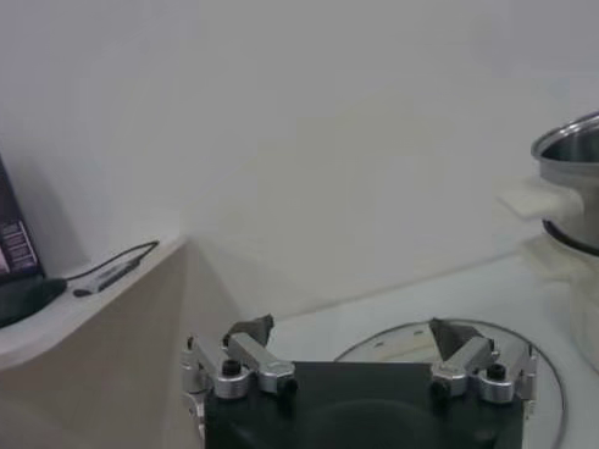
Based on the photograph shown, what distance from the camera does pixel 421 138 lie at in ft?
1.99

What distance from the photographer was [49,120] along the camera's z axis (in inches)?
27.76

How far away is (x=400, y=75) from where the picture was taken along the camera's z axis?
23.04 inches

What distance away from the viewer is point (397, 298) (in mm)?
645

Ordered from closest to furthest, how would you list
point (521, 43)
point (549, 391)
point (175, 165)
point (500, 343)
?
point (549, 391), point (500, 343), point (521, 43), point (175, 165)

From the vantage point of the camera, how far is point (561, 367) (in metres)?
0.39

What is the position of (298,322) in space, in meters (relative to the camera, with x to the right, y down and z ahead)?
(-0.001, 0.170, 0.697)

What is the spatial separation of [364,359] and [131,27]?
1.963 feet

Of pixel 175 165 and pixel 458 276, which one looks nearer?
pixel 458 276

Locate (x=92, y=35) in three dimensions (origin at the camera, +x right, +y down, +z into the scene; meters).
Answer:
(-0.320, -0.292, 0.651)

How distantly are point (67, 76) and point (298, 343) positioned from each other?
0.56 m

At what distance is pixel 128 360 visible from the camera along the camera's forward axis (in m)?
0.81

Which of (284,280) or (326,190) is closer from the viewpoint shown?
(326,190)

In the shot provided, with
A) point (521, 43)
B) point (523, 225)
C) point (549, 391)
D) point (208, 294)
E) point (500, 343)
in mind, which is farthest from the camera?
point (208, 294)

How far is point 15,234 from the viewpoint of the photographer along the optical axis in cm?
70.7

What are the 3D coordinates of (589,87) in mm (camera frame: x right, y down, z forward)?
(421, -199, 541)

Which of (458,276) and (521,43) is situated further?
(458,276)

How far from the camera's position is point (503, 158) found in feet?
1.95

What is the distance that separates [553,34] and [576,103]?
0.341 ft

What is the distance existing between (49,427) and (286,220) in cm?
70.1

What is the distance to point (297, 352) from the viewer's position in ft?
2.00

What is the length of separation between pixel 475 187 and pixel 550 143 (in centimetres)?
22.6

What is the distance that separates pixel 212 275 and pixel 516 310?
0.50 meters
